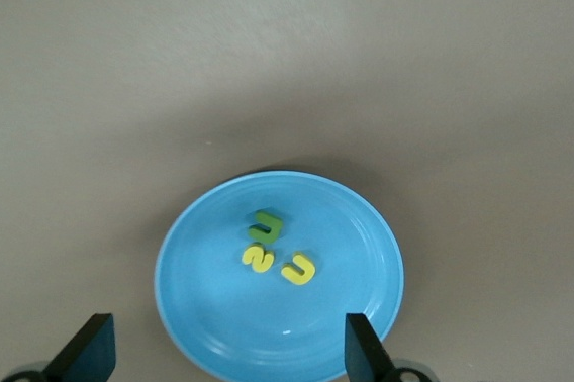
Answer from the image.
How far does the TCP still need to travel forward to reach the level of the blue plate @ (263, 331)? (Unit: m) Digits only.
0.166
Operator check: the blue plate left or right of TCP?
right
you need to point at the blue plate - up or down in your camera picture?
down
